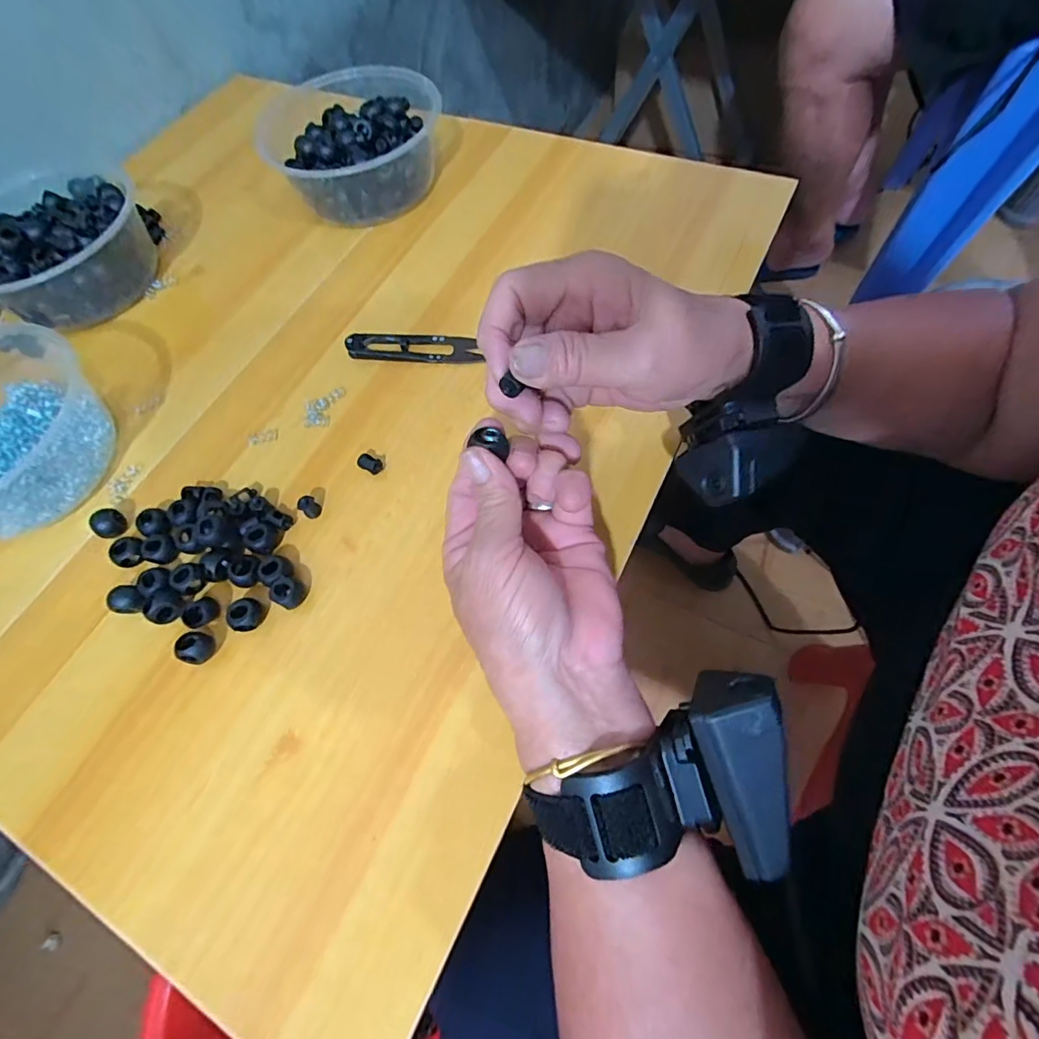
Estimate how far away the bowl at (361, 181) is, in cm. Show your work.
Edges: (256, 145), (436, 145)
Physical size ≈ 14.5 cm
Apparent size = 436 - 256 = 180 px
Focal length ≈ 510 px
Depth = focal length × physical size / apparent size = 510 × 14.5 / 180 = 41.1 cm
